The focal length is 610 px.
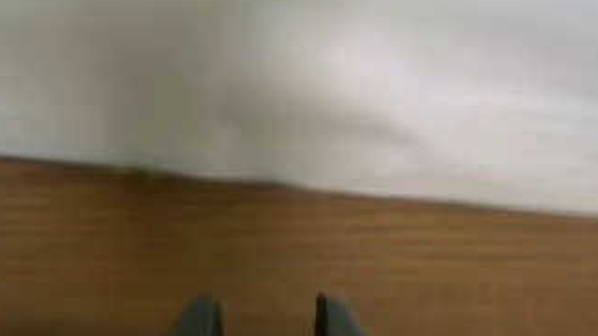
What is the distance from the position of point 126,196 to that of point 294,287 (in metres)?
0.111

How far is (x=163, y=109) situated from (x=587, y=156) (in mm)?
242

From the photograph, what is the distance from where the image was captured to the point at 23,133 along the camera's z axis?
334 millimetres

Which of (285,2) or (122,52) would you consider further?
(122,52)

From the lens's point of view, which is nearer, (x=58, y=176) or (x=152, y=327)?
(x=152, y=327)

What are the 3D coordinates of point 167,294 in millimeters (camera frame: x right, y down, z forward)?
(-73, 69, 330)

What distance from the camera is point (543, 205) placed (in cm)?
40.8

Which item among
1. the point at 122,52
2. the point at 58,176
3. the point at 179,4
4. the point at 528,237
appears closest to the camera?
the point at 179,4

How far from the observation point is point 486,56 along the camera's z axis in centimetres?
27.9

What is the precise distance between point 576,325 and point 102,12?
12.67 inches

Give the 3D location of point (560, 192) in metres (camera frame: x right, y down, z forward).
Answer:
(0.166, 0.016, 0.395)

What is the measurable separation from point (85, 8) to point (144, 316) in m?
0.164

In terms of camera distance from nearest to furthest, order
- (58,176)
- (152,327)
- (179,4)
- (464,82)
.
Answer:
(179,4) < (464,82) < (152,327) < (58,176)

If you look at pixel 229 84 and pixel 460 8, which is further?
pixel 229 84

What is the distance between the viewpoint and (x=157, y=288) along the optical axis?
330 mm

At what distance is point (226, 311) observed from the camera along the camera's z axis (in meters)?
0.333

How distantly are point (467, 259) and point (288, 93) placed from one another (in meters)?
0.162

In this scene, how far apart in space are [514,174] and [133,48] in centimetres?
23.8

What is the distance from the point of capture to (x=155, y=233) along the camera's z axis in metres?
0.345

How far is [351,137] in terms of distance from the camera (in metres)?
0.341

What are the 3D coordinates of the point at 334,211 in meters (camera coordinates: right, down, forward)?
(0.022, 0.027, 0.377)

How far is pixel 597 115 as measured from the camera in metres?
0.320

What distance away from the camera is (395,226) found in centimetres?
38.1
